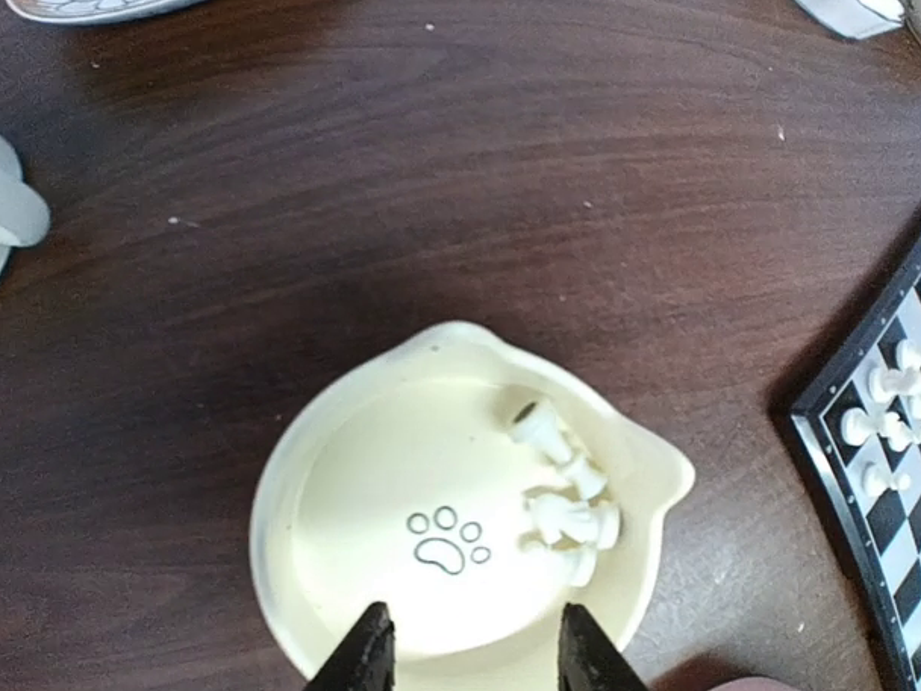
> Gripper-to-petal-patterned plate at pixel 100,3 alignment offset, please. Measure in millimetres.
187 to the left, 182 up
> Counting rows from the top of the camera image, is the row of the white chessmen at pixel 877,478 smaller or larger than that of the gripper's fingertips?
smaller
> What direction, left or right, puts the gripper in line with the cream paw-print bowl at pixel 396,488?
left
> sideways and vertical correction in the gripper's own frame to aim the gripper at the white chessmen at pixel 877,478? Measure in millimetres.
199 to the right, 46 down
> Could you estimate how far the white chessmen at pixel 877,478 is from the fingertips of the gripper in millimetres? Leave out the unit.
225
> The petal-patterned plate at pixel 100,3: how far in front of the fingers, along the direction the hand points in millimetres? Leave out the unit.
156
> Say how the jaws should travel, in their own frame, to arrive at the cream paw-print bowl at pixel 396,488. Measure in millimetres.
28 to the left, 21 down, 72 forward
